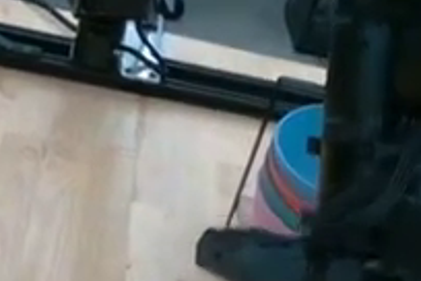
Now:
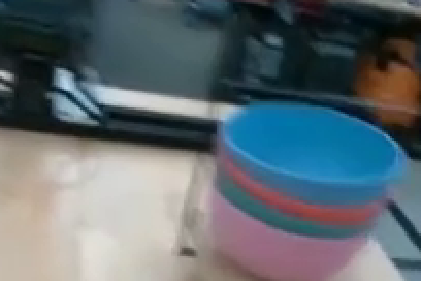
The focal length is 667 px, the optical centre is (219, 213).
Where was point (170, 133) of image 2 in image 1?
[231, 96]
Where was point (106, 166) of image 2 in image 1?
[164, 129]
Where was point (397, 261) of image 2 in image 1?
out of view
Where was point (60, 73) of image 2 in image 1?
[127, 29]
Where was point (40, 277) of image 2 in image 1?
[87, 253]
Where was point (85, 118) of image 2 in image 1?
[147, 76]
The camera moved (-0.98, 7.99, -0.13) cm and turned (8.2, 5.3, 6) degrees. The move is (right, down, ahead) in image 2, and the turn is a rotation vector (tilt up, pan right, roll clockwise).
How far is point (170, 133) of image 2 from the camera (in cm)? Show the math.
In image 1: (231, 96)
Lens distortion: small
Without the rotation = (231, 96) rotated by (-8.2, -5.3, -6) degrees = (162, 195)
Parallax in y = 195 − 133 = 62 px
Pixels from centre = 195 − 213 = -18 px
Depth = (focal length × move down − pixels from centre × move ahead) / parallax = (667 × 7.99 − (-18) × (-0.13)) / 62 = (5329.33 − 2.34) / 62 = 5326.99 / 62 = 85.9 cm
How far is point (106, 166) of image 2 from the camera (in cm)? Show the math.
In image 1: (164, 129)
Lens distortion: small
Without the rotation = (164, 129) rotated by (-8.2, -5.3, -6) degrees = (98, 234)
Parallax in y = 234 − 166 = 68 px
Pixels from centre = 234 − 213 = 21 px
Depth = (focal length × move down − pixels from centre × move ahead) / parallax = (667 × 7.99 − 21 × (-0.13)) / 68 = (5329.33 − (-2.73)) / 68 = 5332.06 / 68 = 78.4 cm
